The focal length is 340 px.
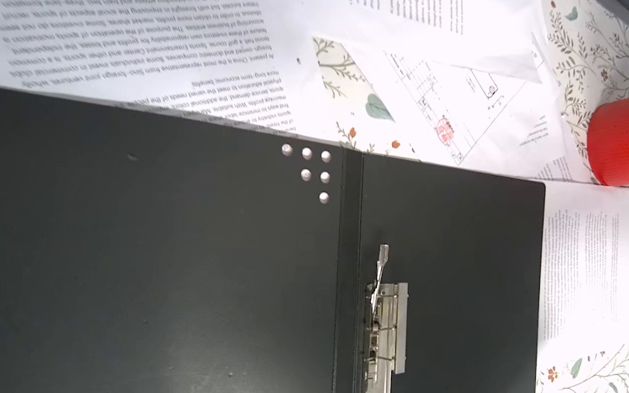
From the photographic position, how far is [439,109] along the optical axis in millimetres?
314

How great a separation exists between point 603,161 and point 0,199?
21.71 inches

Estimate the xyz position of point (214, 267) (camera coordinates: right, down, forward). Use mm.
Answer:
(-64, 46, 241)

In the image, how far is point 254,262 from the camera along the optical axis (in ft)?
0.82

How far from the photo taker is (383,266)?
11.09 inches

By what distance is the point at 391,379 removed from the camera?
276 mm

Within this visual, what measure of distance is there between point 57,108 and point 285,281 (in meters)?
0.16

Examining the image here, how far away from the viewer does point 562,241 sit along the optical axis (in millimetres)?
363

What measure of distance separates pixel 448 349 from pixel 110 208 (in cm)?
28.6

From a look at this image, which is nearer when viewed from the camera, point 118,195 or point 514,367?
point 118,195

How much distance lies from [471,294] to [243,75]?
269mm

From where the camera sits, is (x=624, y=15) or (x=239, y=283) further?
(x=624, y=15)

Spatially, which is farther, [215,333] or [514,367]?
[514,367]

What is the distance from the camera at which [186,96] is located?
24.8 centimetres

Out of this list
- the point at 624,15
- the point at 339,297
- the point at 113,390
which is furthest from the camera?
the point at 624,15

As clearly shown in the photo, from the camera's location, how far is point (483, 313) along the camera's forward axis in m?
0.32

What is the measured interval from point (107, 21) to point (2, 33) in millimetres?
47

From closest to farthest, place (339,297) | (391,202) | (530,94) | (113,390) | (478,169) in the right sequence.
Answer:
(113,390) < (339,297) < (391,202) < (478,169) < (530,94)

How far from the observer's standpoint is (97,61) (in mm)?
234

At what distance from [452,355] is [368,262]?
0.13 metres

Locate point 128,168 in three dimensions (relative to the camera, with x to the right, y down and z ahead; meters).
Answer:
(-0.108, -0.014, 0.232)

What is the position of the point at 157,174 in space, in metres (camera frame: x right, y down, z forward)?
(-0.094, -0.011, 0.235)

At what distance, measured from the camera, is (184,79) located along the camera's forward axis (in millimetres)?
248
